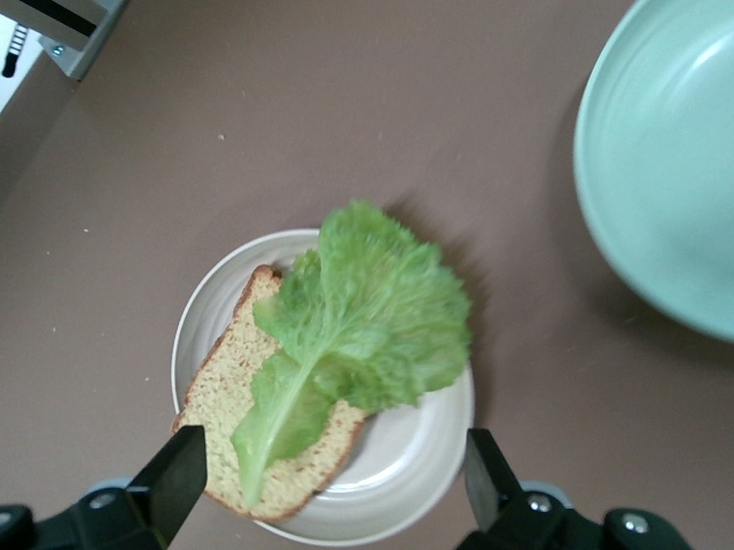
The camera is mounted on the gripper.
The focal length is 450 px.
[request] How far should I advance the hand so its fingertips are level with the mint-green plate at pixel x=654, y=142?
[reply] 3.2 in.
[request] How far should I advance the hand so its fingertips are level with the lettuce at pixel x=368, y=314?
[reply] 3.4 in.
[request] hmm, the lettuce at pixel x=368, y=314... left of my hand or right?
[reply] Right.
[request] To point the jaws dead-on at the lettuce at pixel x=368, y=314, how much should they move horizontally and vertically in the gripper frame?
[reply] Right: 0.4 in, up: 1.1 in.
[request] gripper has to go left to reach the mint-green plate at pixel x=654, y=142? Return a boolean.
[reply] False
